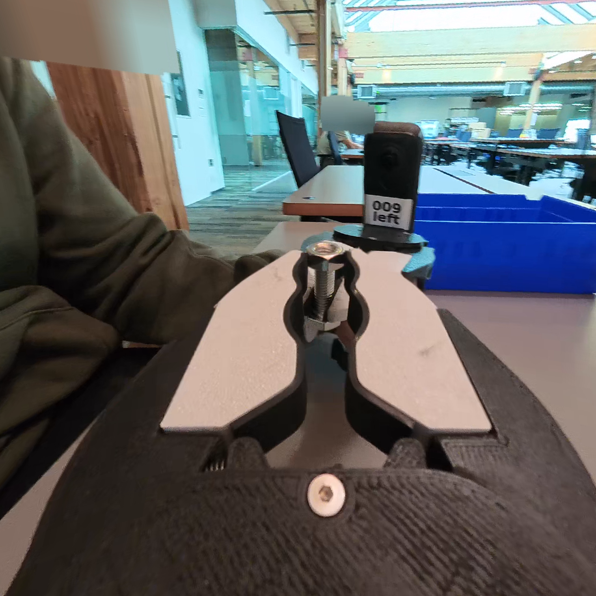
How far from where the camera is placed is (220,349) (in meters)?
0.084

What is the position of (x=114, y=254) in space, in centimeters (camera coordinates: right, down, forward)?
(-19.5, -5.0, 36.0)

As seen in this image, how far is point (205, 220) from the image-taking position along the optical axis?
12.632ft

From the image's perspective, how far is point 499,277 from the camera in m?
0.408

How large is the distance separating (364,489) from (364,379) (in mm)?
25

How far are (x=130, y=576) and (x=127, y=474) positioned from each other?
0.057 feet

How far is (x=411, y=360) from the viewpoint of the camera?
0.077m

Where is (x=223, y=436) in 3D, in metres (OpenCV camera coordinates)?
(-0.014, 0.027, 0.067)

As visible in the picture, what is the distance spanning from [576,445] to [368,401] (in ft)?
0.811

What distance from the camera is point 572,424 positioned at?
231 mm

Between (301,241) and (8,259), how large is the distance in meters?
0.443

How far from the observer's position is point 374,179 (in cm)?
24.4

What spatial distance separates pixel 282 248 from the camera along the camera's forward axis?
0.609 metres

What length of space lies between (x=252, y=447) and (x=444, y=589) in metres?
0.035

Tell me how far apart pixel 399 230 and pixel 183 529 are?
25.0 cm

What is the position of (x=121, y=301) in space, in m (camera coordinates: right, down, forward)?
(-0.189, 0.001, 0.368)

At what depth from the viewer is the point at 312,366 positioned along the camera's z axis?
12.13 inches

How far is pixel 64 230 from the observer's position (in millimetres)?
331
